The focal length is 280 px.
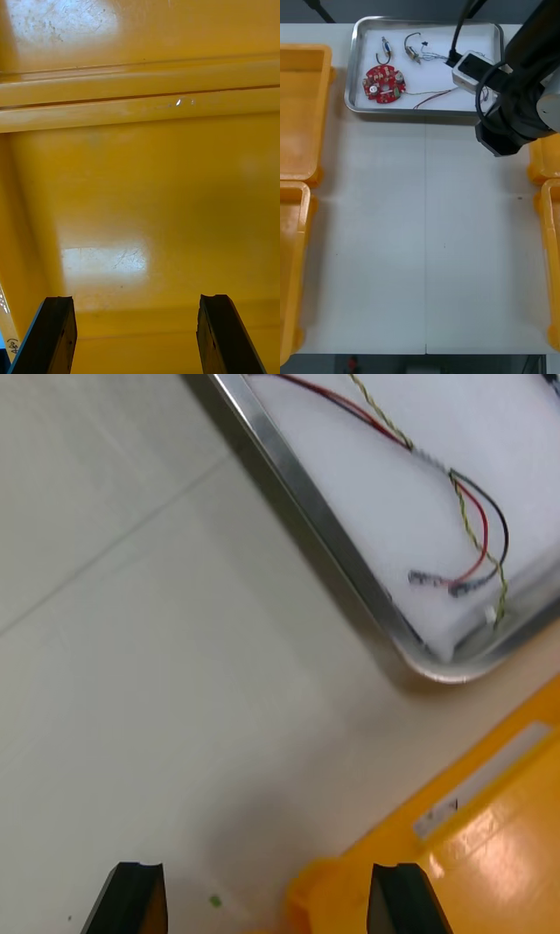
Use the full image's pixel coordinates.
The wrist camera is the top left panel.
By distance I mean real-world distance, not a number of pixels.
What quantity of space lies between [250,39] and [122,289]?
0.278 meters

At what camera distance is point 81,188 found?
0.267m

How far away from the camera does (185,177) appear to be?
26.4cm

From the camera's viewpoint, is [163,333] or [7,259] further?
[163,333]

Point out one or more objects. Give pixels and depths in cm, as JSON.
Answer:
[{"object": "yellow bin", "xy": [151, 187], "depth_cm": 26.8}]

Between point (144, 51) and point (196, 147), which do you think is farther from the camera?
point (196, 147)

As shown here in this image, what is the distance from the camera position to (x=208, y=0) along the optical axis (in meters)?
0.207

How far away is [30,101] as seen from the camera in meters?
0.175

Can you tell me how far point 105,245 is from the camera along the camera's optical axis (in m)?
0.294

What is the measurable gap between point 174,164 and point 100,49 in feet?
0.387

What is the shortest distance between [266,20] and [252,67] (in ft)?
0.262

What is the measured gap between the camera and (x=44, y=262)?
302mm

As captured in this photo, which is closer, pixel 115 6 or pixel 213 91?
pixel 213 91

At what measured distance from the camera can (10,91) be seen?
17.3 cm

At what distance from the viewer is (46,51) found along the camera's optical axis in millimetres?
220

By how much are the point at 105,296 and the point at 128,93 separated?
238mm

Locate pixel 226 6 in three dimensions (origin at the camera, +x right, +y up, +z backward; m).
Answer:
(0.068, 0.141, -0.208)

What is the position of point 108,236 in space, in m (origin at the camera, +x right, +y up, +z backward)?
(-0.032, -0.050, -0.289)
